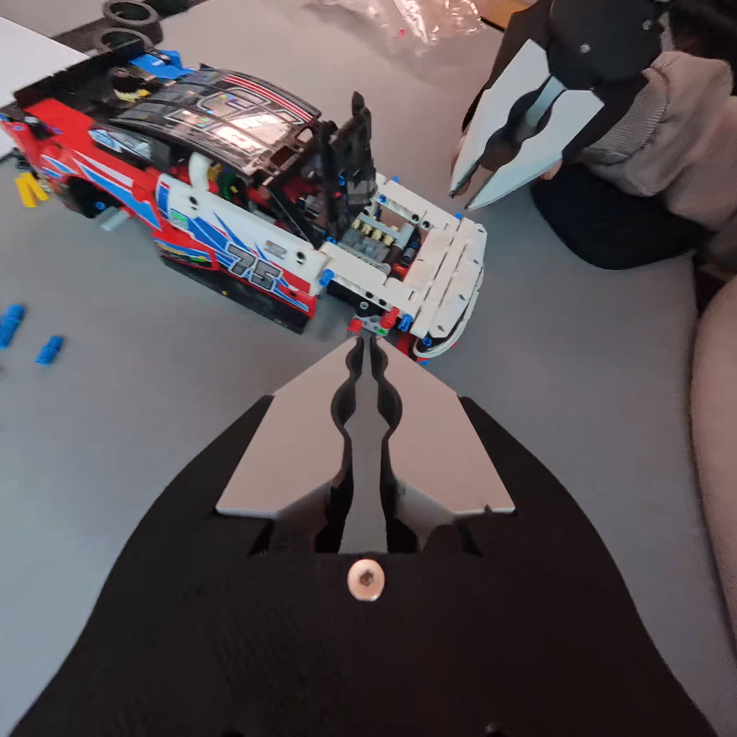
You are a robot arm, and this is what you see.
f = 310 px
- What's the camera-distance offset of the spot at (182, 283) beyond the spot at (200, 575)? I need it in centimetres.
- about 13.8 centimetres
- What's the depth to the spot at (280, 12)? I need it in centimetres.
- about 35.2 centimetres
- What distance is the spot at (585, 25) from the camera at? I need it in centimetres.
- about 19.2 centimetres
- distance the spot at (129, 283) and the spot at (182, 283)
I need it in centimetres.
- about 2.9 centimetres
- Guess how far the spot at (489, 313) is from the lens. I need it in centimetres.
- about 23.5 centimetres
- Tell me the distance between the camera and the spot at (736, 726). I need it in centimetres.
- about 15.5 centimetres
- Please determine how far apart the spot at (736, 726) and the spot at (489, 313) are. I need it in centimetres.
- about 25.3 centimetres
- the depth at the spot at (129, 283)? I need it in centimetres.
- about 18.5 centimetres
